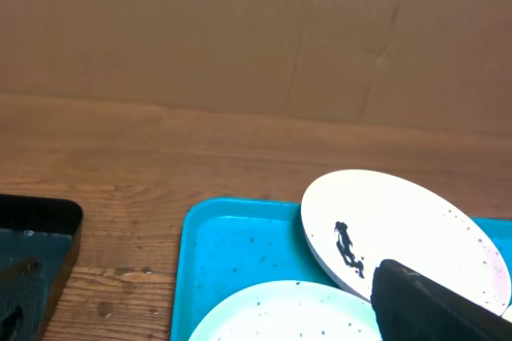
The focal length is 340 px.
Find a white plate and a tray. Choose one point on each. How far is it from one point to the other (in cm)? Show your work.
White plate: pixel (370, 213), depth: about 36.7 cm
Tray: pixel (244, 249), depth: about 32.4 cm
Gap in the image plane: about 14.6 cm
Depth gap = 36.7 - 32.4 = 4.3 cm
Distance = sqrt(gap in the image plane^2 + depth gap^2) = sqrt(14.6^2 + 4.3^2) = 15.2 cm
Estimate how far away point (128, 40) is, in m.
0.56
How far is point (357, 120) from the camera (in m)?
0.64
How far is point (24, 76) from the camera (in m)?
0.58
